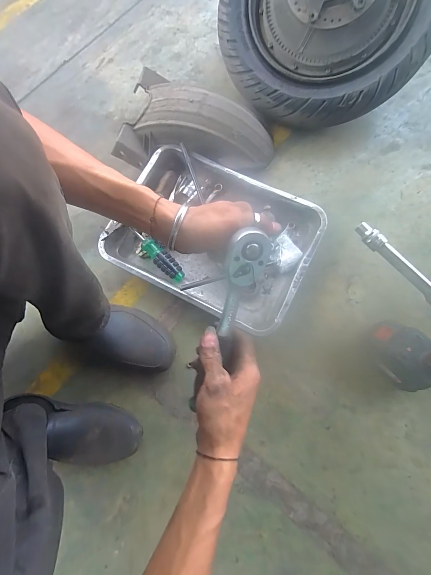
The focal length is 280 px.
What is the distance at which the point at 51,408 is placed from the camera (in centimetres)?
46.6

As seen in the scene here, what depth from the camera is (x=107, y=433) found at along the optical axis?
470mm

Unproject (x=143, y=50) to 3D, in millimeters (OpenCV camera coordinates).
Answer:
(-191, -629, 734)

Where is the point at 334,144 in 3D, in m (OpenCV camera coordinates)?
(0.277, -0.334, 0.645)

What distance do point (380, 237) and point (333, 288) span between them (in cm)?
23.4

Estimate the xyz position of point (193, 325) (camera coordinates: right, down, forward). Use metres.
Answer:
(-0.045, 0.076, 0.554)

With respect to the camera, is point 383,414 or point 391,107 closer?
point 383,414

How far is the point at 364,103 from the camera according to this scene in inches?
22.55

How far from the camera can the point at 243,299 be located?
1.841ft

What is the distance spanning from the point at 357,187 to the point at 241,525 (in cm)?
70.2

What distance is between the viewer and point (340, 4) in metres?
0.51

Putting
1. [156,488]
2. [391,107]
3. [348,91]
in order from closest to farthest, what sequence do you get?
[156,488] → [348,91] → [391,107]

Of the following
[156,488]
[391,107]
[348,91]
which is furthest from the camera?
[391,107]

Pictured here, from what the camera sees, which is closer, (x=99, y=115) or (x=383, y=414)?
(x=383, y=414)

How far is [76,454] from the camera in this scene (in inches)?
18.50

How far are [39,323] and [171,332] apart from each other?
0.886ft

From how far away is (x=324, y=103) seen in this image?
1.870ft

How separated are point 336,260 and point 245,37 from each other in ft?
1.65

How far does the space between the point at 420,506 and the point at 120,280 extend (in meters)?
0.68

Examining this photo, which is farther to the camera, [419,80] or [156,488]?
[419,80]

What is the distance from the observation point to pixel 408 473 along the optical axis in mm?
487

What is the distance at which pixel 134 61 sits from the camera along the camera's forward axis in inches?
28.38

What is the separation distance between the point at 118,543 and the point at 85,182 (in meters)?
0.58
